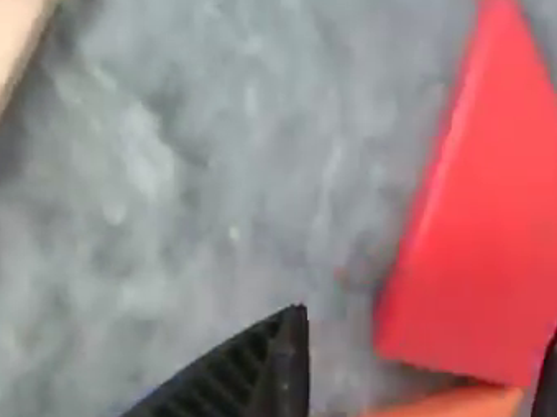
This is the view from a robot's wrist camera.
camera-to-spot at pixel x=294, y=327 distance - 11.5 cm
camera-to-spot at pixel x=322, y=240 distance - 13.8 cm
camera-to-spot at pixel x=220, y=281 distance - 13.9 cm
camera-to-red triangle located at x=511, y=233 distance - 13.0 cm
camera-to-spot at pixel x=546, y=22 distance - 12.9 cm
camera-to-spot at pixel x=59, y=50 distance - 12.5 cm
distance from camera to the spot at pixel x=142, y=332 - 14.1 cm
estimated depth of the spot at pixel x=467, y=204 - 12.9 cm
